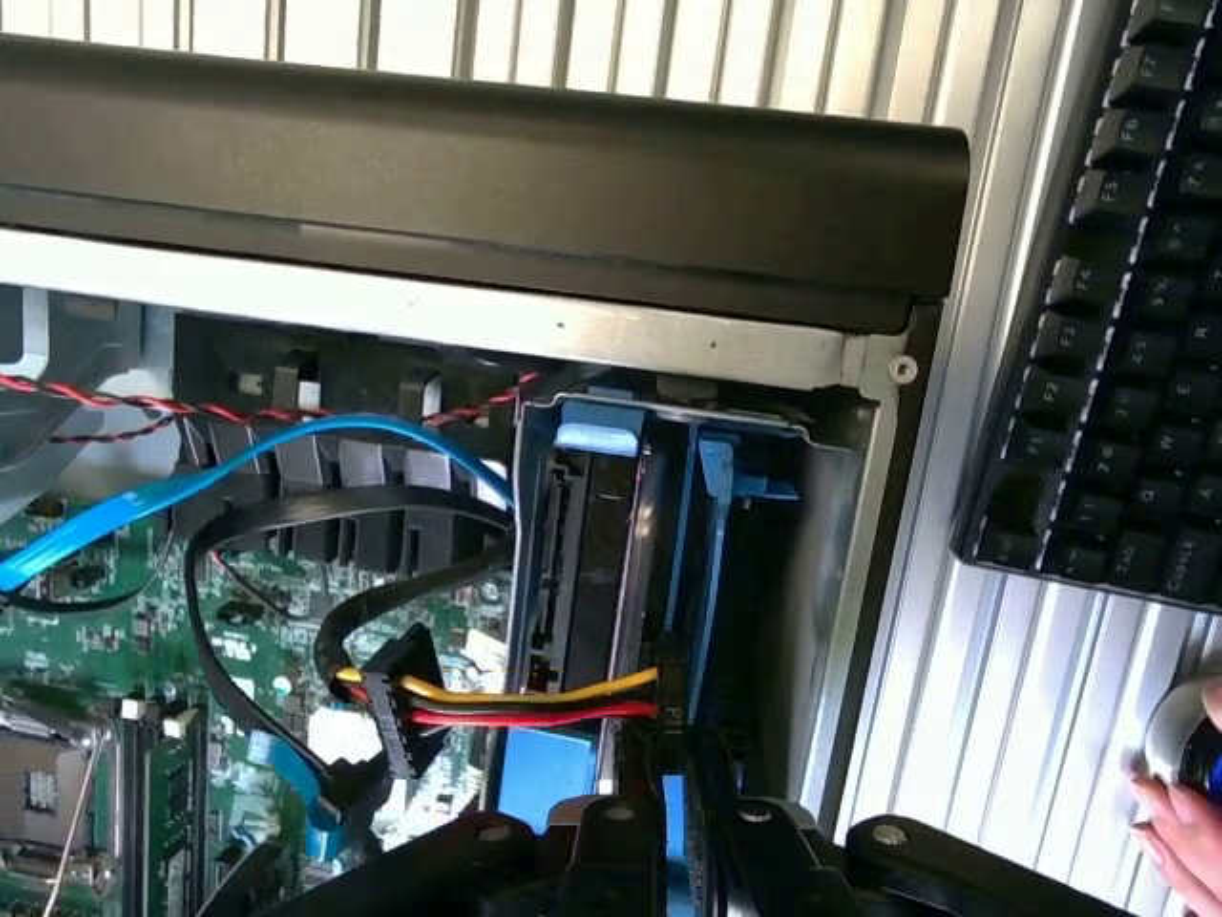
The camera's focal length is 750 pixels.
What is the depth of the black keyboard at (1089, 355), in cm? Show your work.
True span: about 17.1 cm
Edges: (1089, 92), (1089, 583)
Span in the image = 583 - 92 = 491 px
Distance = focal length * true span / span in the image = 750 * 17.1 / 491 = 26.1 cm
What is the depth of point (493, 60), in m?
0.29
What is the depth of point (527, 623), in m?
0.17
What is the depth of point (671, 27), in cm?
28.4
